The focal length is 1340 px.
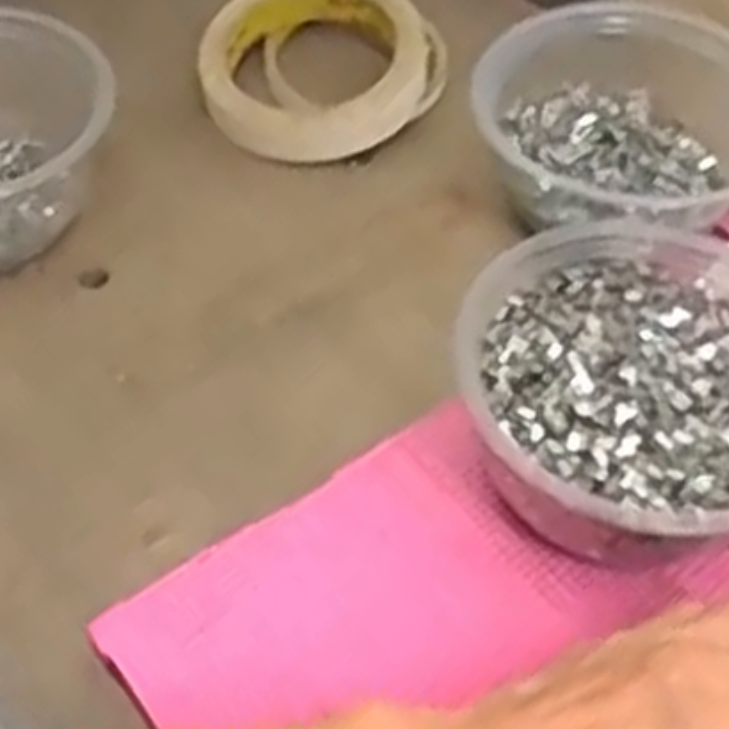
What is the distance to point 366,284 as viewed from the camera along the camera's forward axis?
1.766 ft

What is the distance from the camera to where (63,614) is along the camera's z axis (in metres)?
0.44

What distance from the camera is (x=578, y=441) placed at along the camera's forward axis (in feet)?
1.39

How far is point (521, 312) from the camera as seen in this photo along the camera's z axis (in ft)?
1.47

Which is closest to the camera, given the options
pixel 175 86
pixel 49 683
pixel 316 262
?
pixel 49 683

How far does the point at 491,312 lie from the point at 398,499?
0.232 ft

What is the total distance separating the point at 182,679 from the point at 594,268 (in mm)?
190

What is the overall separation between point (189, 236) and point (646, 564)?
0.22 meters

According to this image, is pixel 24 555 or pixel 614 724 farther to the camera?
pixel 24 555

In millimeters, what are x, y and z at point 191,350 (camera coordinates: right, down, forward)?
(-66, -5, 508)

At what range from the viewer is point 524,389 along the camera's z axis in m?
0.43

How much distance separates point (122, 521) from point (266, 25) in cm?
25.1

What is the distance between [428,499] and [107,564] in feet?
0.36

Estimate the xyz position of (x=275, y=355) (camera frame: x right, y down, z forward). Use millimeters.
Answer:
(-34, -4, 511)

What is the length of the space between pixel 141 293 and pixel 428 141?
0.486 feet

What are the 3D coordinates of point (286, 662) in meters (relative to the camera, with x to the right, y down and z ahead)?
(-0.025, 0.092, 0.427)

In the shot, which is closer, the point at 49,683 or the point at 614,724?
the point at 614,724

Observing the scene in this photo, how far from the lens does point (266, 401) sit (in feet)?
1.63

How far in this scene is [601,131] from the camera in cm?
54.3

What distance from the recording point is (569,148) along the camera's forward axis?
21.19 inches

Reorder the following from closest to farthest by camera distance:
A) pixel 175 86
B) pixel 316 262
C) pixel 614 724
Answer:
pixel 614 724 < pixel 316 262 < pixel 175 86

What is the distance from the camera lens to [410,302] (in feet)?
1.75
